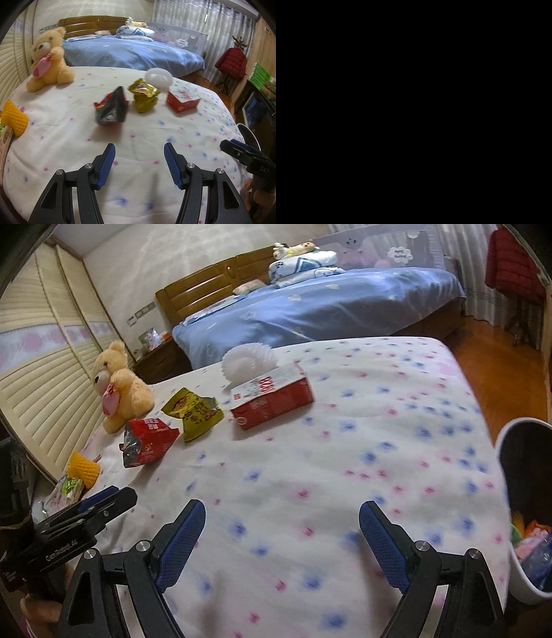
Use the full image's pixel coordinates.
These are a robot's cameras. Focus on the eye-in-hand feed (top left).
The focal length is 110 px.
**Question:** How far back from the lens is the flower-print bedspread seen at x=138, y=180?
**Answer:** It's about 13.3cm away.

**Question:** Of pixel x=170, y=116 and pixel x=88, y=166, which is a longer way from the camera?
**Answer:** Looks like pixel x=170, y=116.

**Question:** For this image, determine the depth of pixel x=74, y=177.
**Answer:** It's about 6.6cm away.

